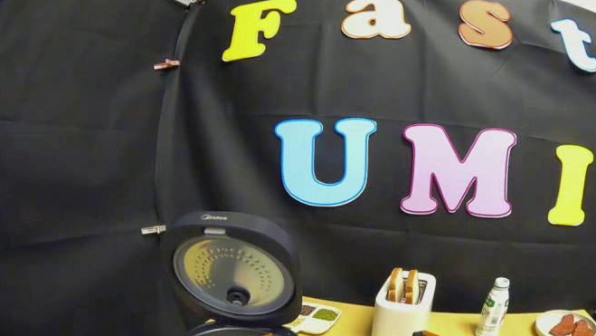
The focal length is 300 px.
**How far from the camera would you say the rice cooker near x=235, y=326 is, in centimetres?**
about 46.2 centimetres

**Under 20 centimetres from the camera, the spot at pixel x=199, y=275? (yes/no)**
no

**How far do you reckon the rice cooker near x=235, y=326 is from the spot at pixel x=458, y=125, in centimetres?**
about 84.7 centimetres

